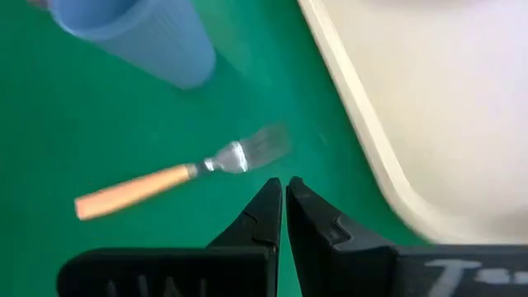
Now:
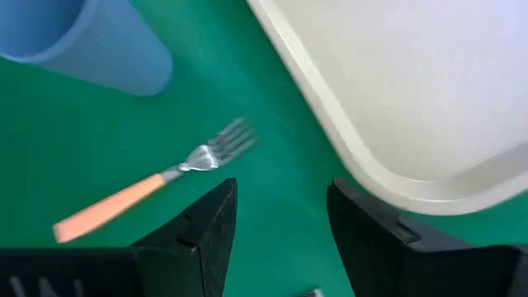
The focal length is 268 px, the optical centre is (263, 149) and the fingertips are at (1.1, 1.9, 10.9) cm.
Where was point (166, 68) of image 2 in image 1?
[208, 65]
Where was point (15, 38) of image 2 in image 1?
[76, 14]
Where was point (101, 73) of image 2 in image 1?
[149, 59]
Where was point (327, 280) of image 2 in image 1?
out of view
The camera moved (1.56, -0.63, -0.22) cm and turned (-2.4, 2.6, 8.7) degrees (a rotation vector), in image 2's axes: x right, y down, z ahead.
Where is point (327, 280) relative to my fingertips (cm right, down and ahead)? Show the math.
Same point in image 1: out of view, so can't triangulate
Depth by eye ≈ 19.9 cm
Right of the camera = (x − centre x) × depth ÷ focal length = (327 − 263) × 19.9 ÷ 268 = 4.8 cm
Down from the camera = (y − centre y) × depth ÷ focal length = (280 − 149) × 19.9 ÷ 268 = 9.7 cm
From the fingertips = (right, down, depth) − fingertips = (4.8, 9.7, 19.9) − (1.1, 1.9, 10.9) = (3.7, 7.8, 9.0) cm
Between the fingers? no
